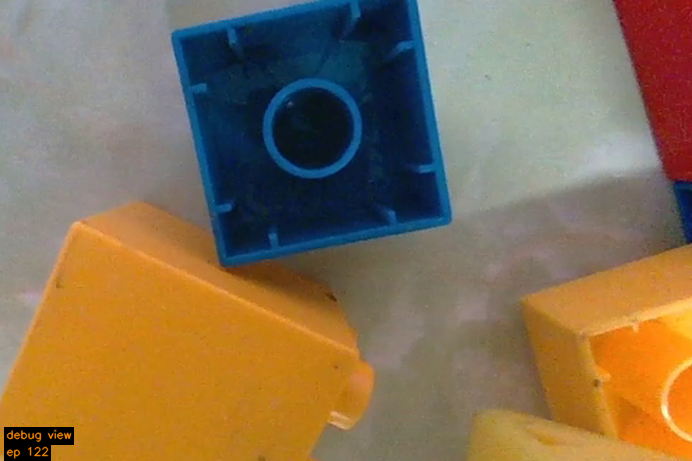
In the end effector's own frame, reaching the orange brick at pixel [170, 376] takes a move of 0.011 meters to the left, 0.025 meters up and 0.021 meters back.
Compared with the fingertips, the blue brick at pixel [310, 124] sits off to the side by 0.006 meters to the right.
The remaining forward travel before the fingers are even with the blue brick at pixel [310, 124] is 0.021 meters.
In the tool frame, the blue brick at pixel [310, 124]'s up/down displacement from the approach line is 0.041 meters up.
